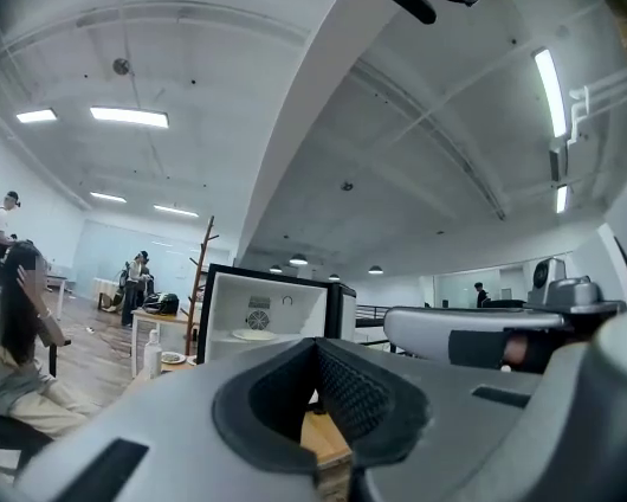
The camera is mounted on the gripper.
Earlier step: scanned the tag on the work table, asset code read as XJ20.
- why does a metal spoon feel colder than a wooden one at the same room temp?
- Metal conducts heat away from your hand faster than wood does.
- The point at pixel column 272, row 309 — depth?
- I'd estimate 0.70 metres.
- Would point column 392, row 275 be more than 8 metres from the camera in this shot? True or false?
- false
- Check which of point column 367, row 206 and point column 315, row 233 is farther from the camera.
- Point column 315, row 233 is further.
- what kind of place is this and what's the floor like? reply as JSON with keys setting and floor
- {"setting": "large indoor workspace", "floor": "wood-look planks"}
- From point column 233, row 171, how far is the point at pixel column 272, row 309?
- 3.57 metres
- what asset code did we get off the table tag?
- XJ20
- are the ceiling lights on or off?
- on
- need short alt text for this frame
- Robot gripper facing an open appliance in a workspace
